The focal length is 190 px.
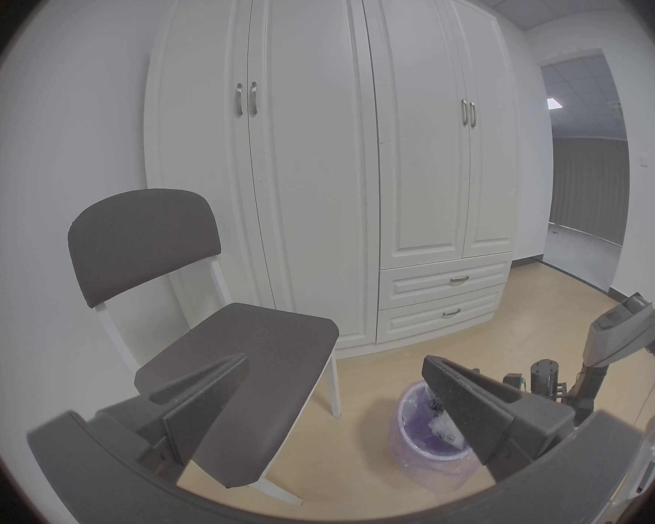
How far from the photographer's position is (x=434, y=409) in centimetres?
39.0

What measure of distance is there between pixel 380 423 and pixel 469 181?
0.974 metres

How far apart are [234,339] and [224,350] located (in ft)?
0.126

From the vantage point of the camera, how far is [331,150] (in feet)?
1.792

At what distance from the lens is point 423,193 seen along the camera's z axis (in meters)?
0.623

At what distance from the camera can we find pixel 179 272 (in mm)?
609

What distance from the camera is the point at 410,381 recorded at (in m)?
0.686

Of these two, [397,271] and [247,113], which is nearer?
[247,113]

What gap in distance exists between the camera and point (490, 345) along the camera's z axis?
2.485 feet

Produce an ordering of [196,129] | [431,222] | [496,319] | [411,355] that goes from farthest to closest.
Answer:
[496,319]
[411,355]
[431,222]
[196,129]

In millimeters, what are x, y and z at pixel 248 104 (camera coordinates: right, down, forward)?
(-243, -477, 464)

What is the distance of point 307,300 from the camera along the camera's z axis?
71.2 cm

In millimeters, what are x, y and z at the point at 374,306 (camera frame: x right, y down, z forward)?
(190, 180, 757)

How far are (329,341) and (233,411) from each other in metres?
0.232

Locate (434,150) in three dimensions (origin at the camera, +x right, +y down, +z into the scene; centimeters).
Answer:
(38.0, -40.1, 57.2)

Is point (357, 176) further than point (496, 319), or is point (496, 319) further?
point (496, 319)

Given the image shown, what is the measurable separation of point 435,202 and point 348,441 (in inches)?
35.26

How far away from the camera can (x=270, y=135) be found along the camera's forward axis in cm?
50.9

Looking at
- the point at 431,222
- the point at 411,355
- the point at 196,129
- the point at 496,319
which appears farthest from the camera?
the point at 496,319

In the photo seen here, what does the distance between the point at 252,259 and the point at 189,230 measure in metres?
0.232

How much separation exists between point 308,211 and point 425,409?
672mm

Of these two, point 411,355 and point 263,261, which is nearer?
point 263,261

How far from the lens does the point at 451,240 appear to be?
0.700 m
